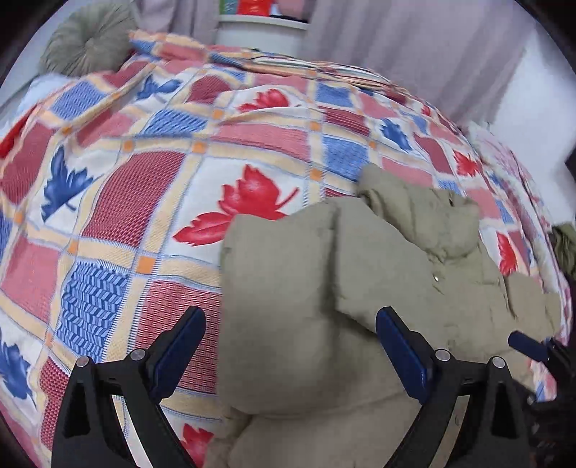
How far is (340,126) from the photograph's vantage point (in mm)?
360

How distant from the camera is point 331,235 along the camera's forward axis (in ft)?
0.77

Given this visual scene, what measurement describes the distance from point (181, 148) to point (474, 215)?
47.6 centimetres

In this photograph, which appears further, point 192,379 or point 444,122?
point 444,122

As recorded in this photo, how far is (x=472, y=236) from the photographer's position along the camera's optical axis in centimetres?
27.9

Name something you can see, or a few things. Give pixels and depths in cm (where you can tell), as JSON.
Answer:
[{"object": "beige puffer jacket", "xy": [324, 288], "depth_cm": 19.1}, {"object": "round grey-green cushion", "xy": [86, 40]}]

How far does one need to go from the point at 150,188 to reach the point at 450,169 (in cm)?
66.5

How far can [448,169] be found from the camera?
1.478 ft

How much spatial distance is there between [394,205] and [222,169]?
8.97 inches

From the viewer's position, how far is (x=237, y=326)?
0.534ft

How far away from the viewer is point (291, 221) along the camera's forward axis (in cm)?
24.6

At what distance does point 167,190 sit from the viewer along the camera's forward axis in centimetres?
23.4

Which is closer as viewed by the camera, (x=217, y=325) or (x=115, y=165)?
(x=217, y=325)

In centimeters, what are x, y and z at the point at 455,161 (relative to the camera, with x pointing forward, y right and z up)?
(49.4, 49.9, 25.7)

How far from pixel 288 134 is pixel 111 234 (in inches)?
11.59

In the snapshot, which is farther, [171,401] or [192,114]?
[192,114]

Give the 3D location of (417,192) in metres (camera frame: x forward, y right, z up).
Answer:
(0.297, 0.199, 0.084)

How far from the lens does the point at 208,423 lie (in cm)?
13.2
